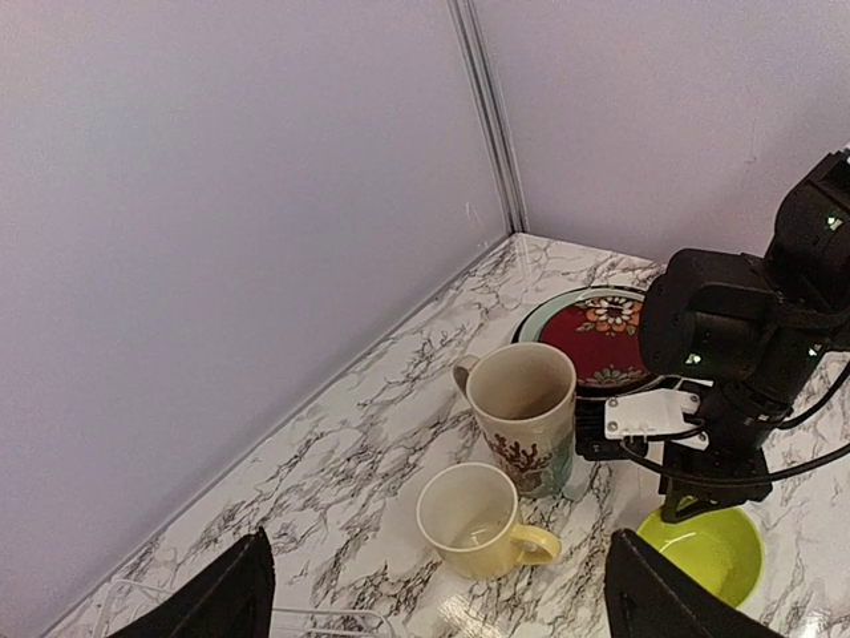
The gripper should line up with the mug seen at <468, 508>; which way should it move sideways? Right
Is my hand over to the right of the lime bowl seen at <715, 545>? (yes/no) No
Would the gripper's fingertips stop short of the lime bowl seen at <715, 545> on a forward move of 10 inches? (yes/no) No
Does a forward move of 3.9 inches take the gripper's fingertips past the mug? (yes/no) No
